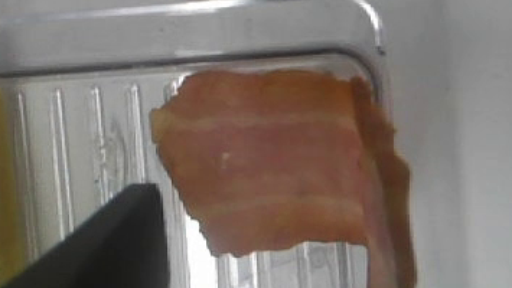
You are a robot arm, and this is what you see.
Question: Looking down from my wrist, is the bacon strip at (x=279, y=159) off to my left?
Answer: Yes

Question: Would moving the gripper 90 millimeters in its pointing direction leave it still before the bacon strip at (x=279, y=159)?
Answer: No

